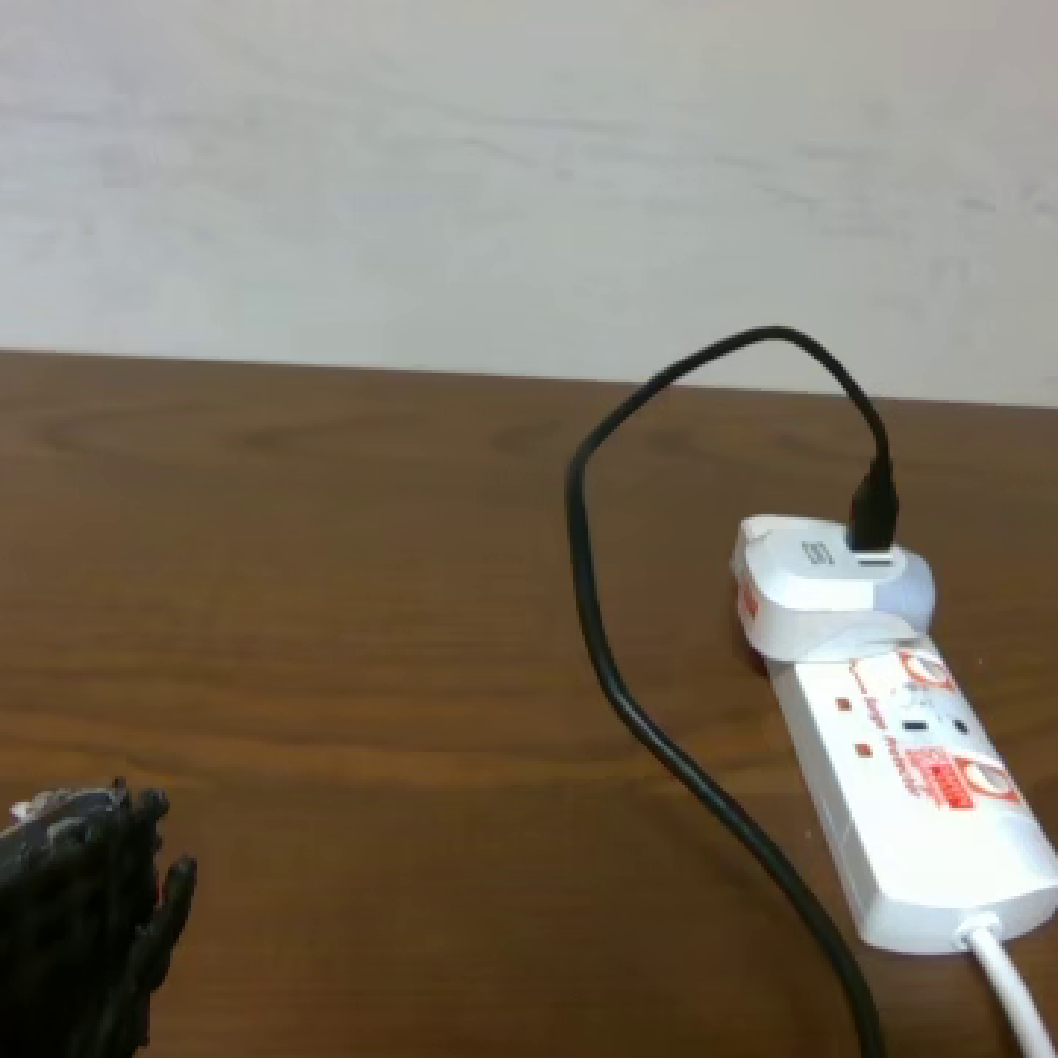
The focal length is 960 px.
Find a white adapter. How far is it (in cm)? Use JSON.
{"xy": [950, 868], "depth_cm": 27.4}
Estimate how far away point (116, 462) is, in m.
0.479
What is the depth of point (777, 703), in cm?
36.6
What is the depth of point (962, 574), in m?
0.460
